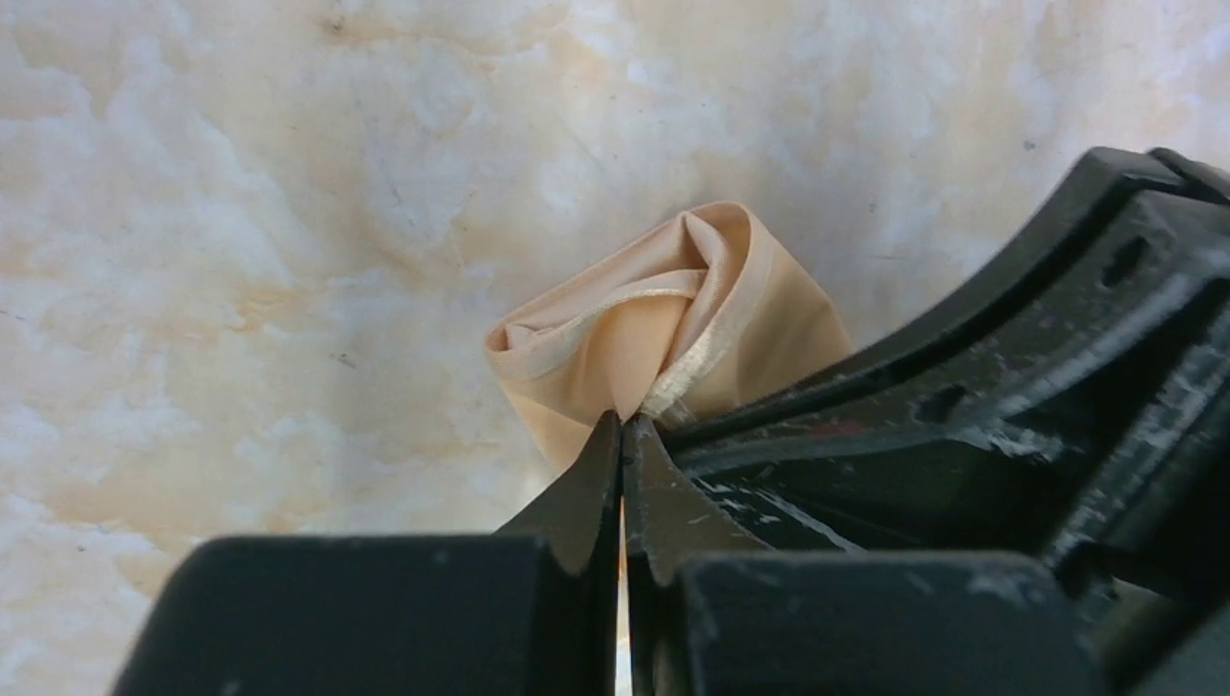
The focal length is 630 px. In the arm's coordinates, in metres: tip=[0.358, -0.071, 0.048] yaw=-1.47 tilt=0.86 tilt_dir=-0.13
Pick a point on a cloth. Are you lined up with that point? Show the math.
Cloth: at (694, 322)
Where the gripper would land if lowered vertically: (596, 411)
Error right in the image ~ 0.014 m
Error up in the image ~ 0.025 m
Image right, in the arm's axes = (cos(yaw), sin(yaw)) = (cos(-1.47), sin(-1.47)) = (0.101, -0.995)
Image up, in the arm's axes = (-sin(yaw), cos(yaw)) = (0.995, 0.101)
Move = error right * image right + error up * image up = 0.014 * (0.101, -0.995) + 0.025 * (0.995, 0.101) = (0.026, -0.011) m
Goal = tip + move = (0.358, -0.071) + (0.026, -0.011) = (0.384, -0.082) m
Length of the move = sqrt(0.026**2 + (-0.011)**2) = 0.028 m
Lined up (within 0.02 m)? 0.028 >= 0.02, so no
